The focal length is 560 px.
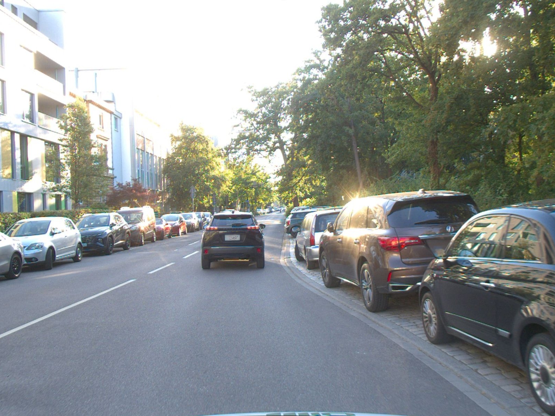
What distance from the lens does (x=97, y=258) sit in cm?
2150

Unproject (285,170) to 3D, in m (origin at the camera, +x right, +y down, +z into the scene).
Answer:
(1.16, -4.80, 75.88)

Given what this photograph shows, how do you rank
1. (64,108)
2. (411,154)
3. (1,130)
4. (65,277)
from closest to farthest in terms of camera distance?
(65,277), (411,154), (1,130), (64,108)

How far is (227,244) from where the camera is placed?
48.7ft

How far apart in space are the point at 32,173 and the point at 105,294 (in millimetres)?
31517

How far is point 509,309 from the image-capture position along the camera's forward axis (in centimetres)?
468

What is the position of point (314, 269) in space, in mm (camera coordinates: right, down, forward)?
(949, 1500, 14324)

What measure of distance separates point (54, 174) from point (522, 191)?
37.2 m

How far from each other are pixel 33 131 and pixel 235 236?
97.1ft

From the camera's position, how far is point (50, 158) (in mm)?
40200

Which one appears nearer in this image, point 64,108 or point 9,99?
point 9,99

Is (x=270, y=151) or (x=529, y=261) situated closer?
(x=529, y=261)

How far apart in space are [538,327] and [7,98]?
3756 cm

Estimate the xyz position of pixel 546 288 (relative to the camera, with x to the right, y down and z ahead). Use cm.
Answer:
(202, 58, 419)

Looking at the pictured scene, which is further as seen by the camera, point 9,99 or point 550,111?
point 9,99

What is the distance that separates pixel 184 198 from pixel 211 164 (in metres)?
6.35

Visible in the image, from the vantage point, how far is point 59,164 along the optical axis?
3943 centimetres

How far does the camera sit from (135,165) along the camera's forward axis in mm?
65218

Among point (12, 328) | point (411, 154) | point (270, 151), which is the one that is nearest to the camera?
point (12, 328)

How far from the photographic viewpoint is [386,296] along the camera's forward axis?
8163mm

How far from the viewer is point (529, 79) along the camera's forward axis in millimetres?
15359

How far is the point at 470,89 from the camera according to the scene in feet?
46.6

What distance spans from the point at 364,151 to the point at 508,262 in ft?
103
